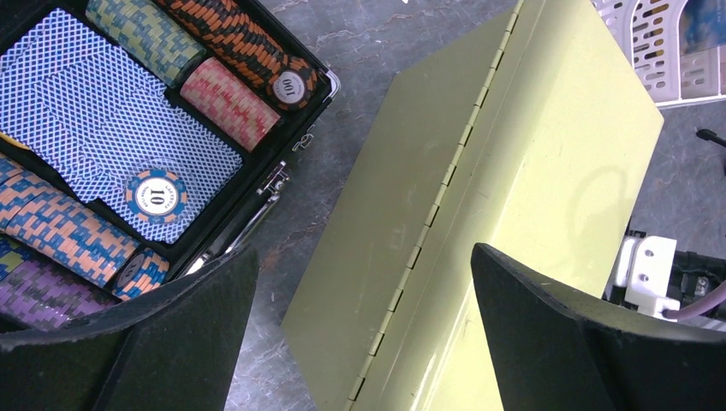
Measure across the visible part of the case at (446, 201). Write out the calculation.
Physical size ≈ 22.1 cm
Edges: (357, 160), (608, 276)
Size in the image = √((608 − 357)² + (276 − 160)²) = 277 px
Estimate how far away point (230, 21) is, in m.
0.28
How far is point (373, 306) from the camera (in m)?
0.21
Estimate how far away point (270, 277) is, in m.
0.34
